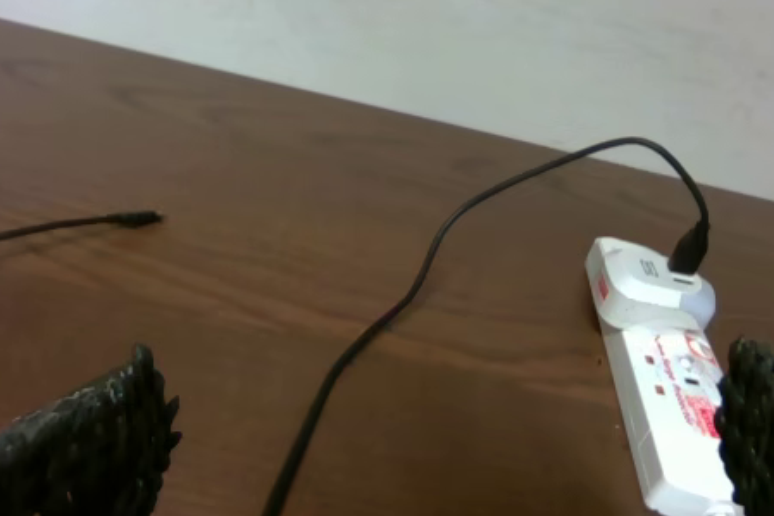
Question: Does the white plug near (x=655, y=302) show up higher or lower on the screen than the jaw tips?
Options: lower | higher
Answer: higher

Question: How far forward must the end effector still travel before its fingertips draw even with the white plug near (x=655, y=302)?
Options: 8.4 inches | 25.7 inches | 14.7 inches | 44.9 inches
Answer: 8.4 inches

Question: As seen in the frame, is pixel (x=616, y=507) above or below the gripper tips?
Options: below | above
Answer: below

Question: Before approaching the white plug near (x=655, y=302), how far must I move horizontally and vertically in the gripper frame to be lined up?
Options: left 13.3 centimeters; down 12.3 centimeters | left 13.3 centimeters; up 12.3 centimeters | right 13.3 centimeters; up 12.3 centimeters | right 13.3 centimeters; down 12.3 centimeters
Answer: right 13.3 centimeters; down 12.3 centimeters

